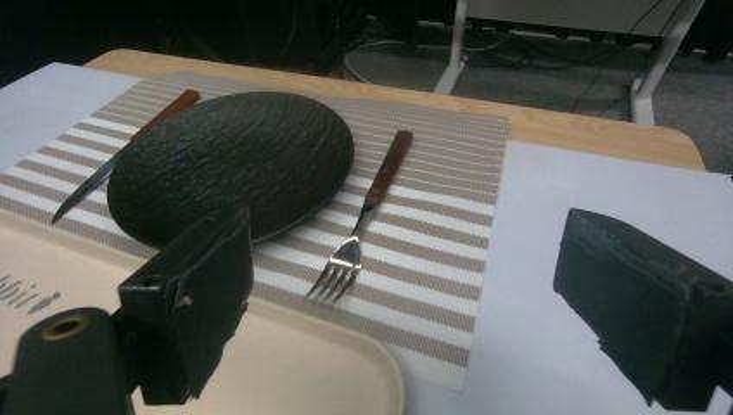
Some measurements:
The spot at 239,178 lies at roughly 13.0 inches from the camera.
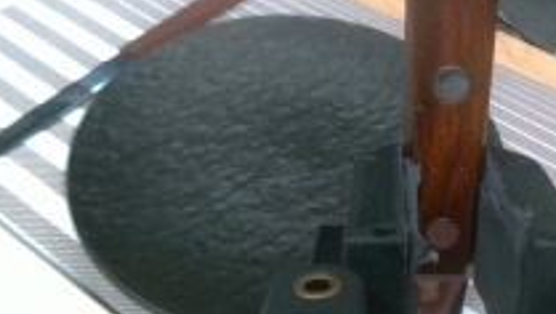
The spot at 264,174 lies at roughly 11.6 inches from the camera.
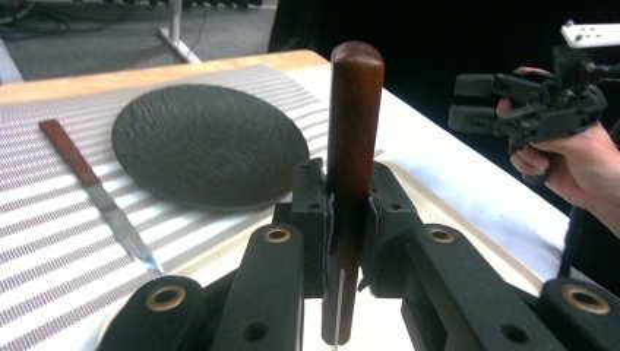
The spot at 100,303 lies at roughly 8.9 inches from the camera.
